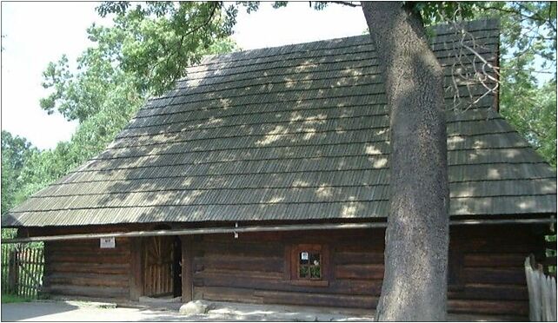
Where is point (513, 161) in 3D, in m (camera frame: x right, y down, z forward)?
(3.93, -0.01, 10.13)

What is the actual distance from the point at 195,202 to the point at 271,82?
423 centimetres

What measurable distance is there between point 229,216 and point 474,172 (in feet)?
14.5

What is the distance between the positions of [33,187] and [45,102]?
27.4 ft

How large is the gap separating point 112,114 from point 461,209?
2292cm

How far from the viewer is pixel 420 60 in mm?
7609

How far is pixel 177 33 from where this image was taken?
48.9 feet

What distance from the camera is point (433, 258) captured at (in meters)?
6.91

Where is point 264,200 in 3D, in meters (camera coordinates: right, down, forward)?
(-0.27, 0.72, 11.23)

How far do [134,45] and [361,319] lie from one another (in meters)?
10.6

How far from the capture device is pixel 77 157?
30.4 metres

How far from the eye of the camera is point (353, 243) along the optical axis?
11055mm

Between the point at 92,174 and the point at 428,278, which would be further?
the point at 92,174

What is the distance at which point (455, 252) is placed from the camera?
1038 cm

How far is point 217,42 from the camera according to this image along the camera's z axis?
1101 inches

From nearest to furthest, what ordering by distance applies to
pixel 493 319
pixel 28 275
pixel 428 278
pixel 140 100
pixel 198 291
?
pixel 428 278, pixel 493 319, pixel 198 291, pixel 28 275, pixel 140 100

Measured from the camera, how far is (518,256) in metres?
9.99

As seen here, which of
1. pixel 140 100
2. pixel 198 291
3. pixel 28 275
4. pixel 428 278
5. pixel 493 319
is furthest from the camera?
pixel 140 100

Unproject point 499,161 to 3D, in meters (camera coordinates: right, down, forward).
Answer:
(3.73, 0.01, 10.23)

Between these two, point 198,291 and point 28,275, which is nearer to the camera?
point 198,291

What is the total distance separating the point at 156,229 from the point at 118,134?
12.2 ft

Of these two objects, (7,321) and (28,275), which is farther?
(28,275)

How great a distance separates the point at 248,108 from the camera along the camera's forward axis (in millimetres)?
14070
